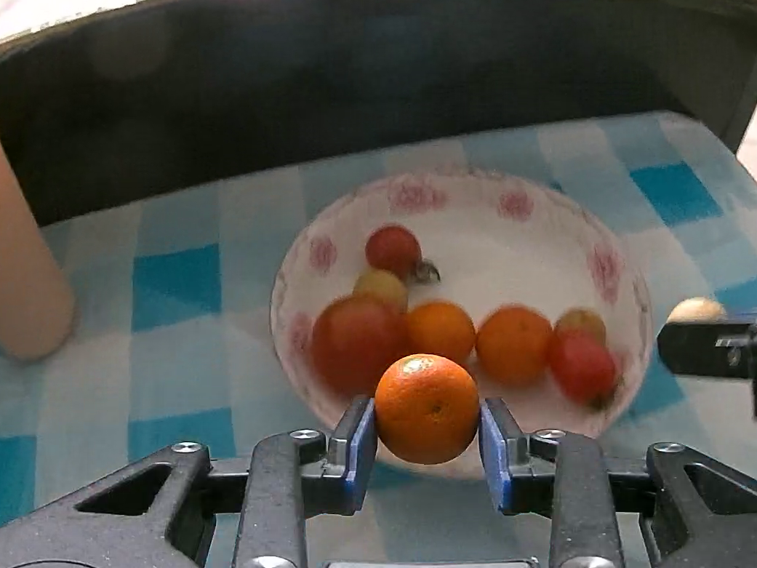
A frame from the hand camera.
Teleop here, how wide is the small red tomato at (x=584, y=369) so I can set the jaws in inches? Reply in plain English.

A grasp on the small red tomato at (x=584, y=369) requires a jaw opening of about 1.0 in.

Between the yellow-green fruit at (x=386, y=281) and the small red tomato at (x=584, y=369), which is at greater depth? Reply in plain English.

Comparing the small red tomato at (x=584, y=369) and the yellow-green fruit at (x=386, y=281), the more distant object is the yellow-green fruit.

